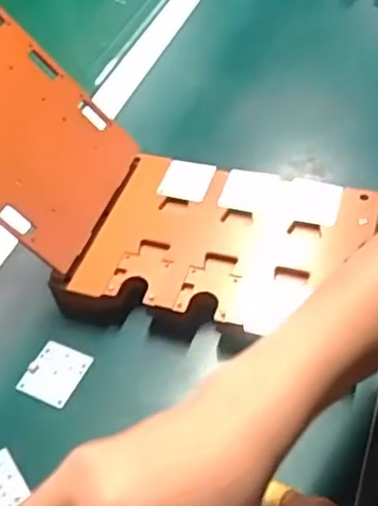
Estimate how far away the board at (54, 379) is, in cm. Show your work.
Endpoints: (71, 348), (37, 401)
Real size ≈ 5.1 cm
Size in pixels = √((71 − 37)² + (401 − 348)²) = 63 px
Focal length ≈ 600 px
Distance from the camera = focal length × real size ÷ size in pixels = 600 × 5.1 ÷ 63 = 48.6 cm
